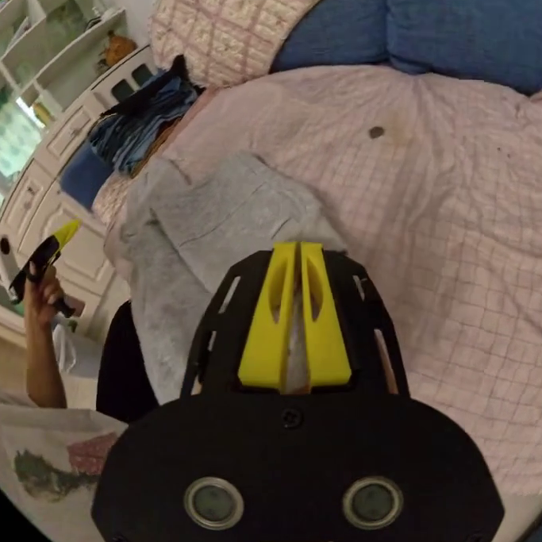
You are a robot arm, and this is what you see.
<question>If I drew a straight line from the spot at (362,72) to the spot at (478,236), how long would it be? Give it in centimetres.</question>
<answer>roughly 65.4 centimetres</answer>
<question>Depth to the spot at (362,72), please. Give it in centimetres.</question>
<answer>Roughly 49.6 centimetres.</answer>
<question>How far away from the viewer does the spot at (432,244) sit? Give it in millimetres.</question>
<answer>I'd say 265 millimetres.</answer>
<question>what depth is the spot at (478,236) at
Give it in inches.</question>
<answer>The camera is 9.1 inches from the spot at (478,236).</answer>
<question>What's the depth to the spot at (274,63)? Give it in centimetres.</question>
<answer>Close to 65.2 centimetres.</answer>
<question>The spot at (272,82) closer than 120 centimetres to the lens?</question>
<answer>yep</answer>
